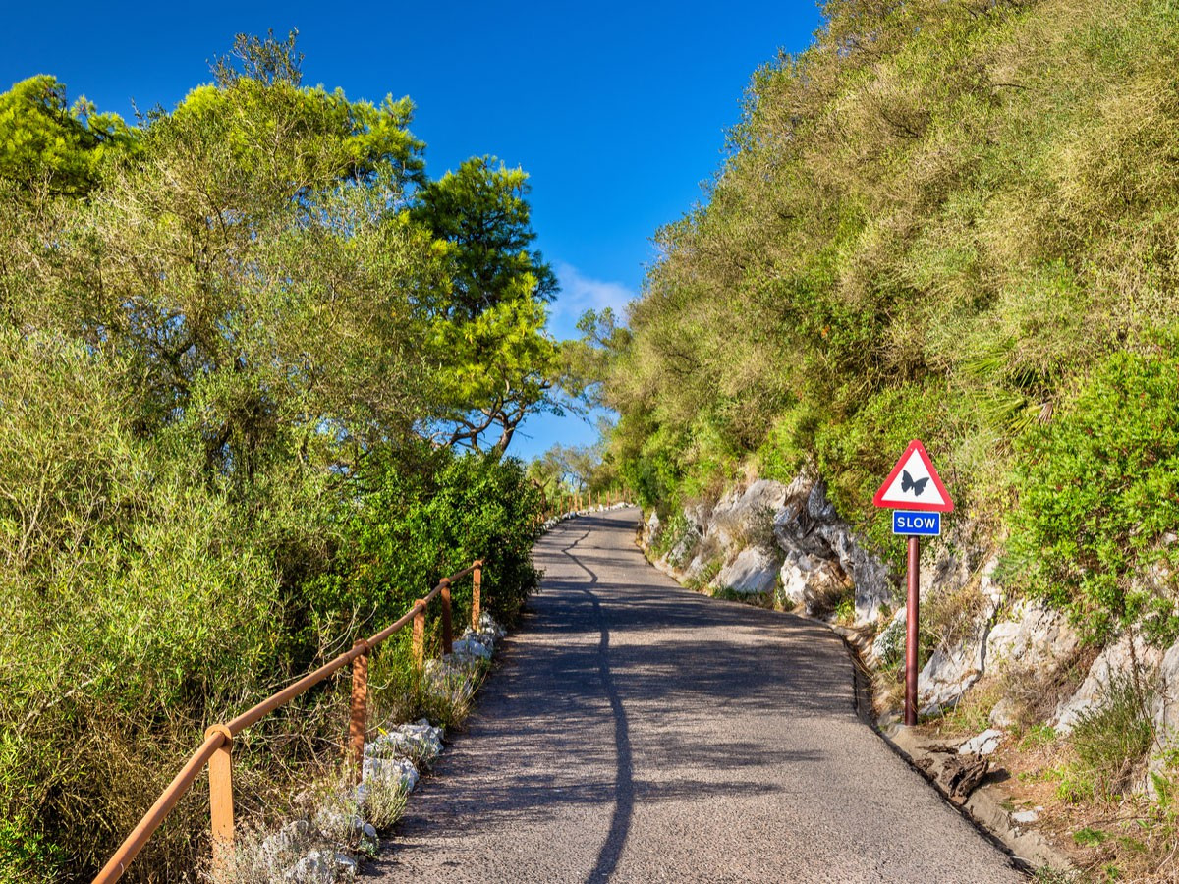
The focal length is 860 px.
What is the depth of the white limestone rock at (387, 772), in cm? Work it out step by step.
Edge pixels: (363, 766), (418, 778)
Actual size ≈ 39.0 cm
Apparent size = √((418 − 363)² + (778 − 766)²) = 56 px
Depth = focal length × actual size ÷ apparent size = 860 × 39.0 ÷ 56 = 598.9 cm
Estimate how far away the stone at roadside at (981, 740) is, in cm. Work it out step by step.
Edge pixels: (960, 754), (1002, 731)
Actual size ≈ 39.7 cm
Apparent size = √((1002 − 960)² + (754 − 731)²) = 48 px
Depth = focal length × actual size ÷ apparent size = 860 × 39.7 ÷ 48 = 711.3 cm
